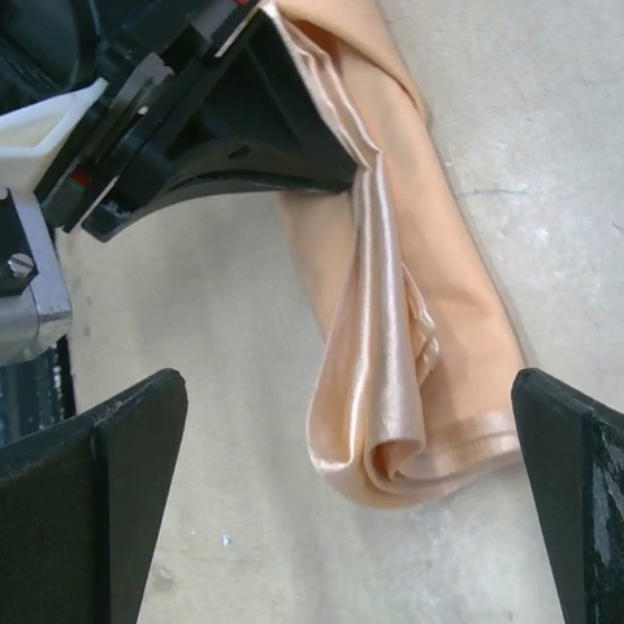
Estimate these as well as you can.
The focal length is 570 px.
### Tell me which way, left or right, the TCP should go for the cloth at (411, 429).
right

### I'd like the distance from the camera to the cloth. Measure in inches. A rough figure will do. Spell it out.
seven inches

